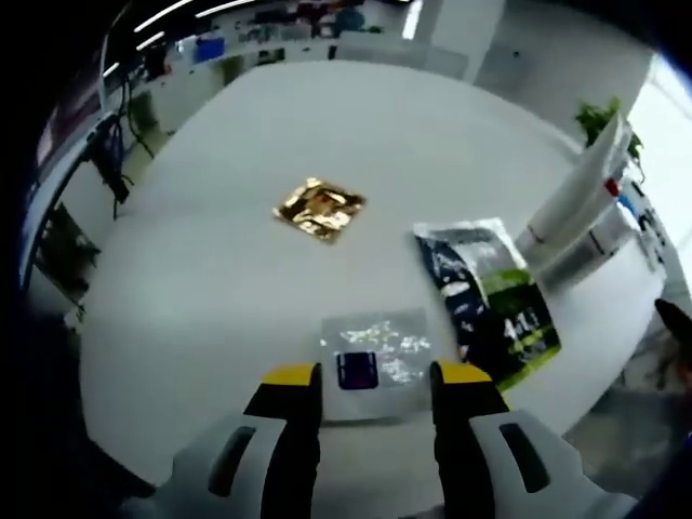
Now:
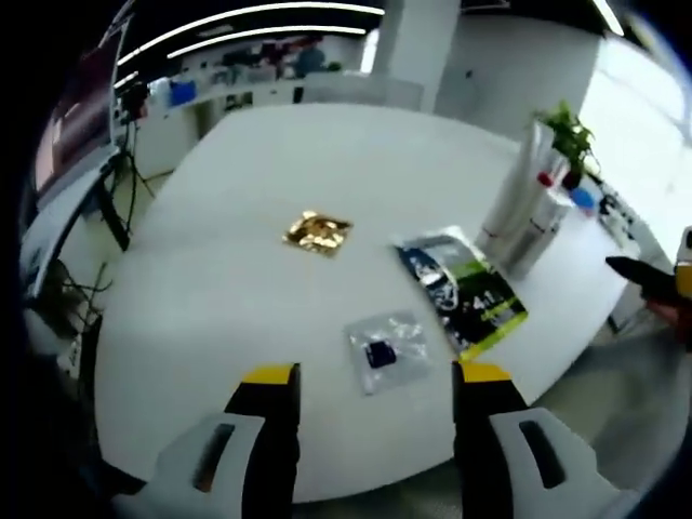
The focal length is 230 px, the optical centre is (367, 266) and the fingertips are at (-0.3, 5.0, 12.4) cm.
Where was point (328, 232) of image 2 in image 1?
[332, 207]
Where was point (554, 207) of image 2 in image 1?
[621, 227]
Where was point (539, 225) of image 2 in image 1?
[599, 243]
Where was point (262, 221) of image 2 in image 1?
[261, 192]
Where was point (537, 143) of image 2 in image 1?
[616, 144]
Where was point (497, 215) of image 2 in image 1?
[551, 217]
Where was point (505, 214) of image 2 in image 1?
[560, 218]
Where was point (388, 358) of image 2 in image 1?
[370, 379]
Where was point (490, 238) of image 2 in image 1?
[536, 242]
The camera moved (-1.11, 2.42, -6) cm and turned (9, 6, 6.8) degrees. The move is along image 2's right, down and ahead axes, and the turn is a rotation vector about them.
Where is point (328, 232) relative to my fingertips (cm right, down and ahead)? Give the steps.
In image 1: (332, 207)
Lens distortion: small
Corrected for the turn = (332, 207) rotated by (-9, -6, -6.8) degrees = (303, 249)
Shift in x = 303 − 328 = -25 px
Pixels from centre = 303 − 367 = -64 px
Depth = (focal length × move right − pixels from centre × move ahead) ÷ shift = (230 × (-1.11) − (-64) × (-6)) ÷ (-25) = (-255.3 − 384) ÷ (-25) = -639.3 ÷ (-25) = 25.6 cm
Right of the camera = (x − centre x) × depth ÷ focal length = (328 − 367) × 25.6 ÷ 230 = -4.3 cm
Down from the camera = (y − centre y) × depth ÷ focal length = (232 − 266) × 25.6 ÷ 230 = -3.8 cm
Offset = (right, down, depth) − fingertips = (-4.3, -3.8, 25.6) − (-0.3, 5.0, 12.4) = (-4.0, -8.8, 13.2) cm
Between the fingers? no
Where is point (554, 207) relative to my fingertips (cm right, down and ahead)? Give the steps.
In image 1: (621, 227)
Lens distortion: too large to triangulate
Depth ≈ 18.3 cm
Right of the camera ≈ 20.4 cm
Down from the camera ≈ -6.4 cm
Offset = (right, down, depth) − fingertips = (20.4, -6.4, 18.3) − (-0.3, 5.0, 12.4) = (20.7, -11.4, 5.9) cm
Between the fingers? no
